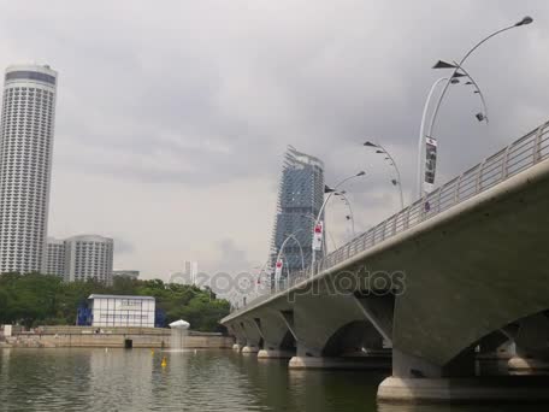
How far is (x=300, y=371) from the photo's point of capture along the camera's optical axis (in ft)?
195

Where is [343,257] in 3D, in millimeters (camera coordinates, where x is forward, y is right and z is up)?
(41723, 3895, -2877)

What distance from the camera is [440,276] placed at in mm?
28712

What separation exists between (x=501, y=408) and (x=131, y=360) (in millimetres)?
52968

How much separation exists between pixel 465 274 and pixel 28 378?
3105cm

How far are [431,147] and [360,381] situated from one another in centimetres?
2143

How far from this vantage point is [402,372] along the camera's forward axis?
3391 centimetres

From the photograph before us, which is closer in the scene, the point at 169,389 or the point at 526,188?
the point at 526,188

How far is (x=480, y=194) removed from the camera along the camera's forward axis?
71.8 ft

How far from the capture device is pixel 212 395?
3737 centimetres

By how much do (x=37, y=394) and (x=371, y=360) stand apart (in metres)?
33.1

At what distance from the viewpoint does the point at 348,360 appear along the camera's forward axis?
2479 inches

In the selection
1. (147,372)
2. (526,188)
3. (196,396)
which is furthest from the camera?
(147,372)

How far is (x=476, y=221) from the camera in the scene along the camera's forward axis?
23213 mm

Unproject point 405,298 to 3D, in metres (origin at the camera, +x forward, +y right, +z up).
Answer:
(32.94, 5.81, -4.09)

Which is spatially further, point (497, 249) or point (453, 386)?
point (453, 386)

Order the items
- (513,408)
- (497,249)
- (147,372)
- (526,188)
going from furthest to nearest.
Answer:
(147,372)
(513,408)
(497,249)
(526,188)

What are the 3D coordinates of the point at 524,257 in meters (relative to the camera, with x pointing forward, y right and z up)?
(22.83, 7.72, -1.58)

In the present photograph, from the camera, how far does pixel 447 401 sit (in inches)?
1270

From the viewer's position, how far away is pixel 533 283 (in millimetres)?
24053

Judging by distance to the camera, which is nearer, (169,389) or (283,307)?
(169,389)

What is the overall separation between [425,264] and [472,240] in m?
4.93

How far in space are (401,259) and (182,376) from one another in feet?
87.0
